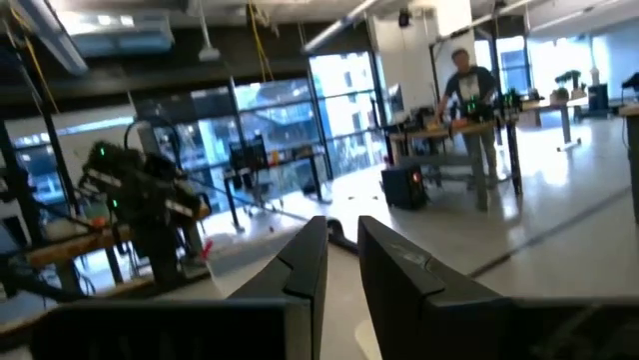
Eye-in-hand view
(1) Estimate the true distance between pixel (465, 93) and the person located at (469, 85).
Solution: 0.3 feet
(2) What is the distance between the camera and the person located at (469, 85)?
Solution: 10.3 feet
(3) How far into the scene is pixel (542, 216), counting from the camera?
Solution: 8.7 feet
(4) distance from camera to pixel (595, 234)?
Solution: 7.2 feet
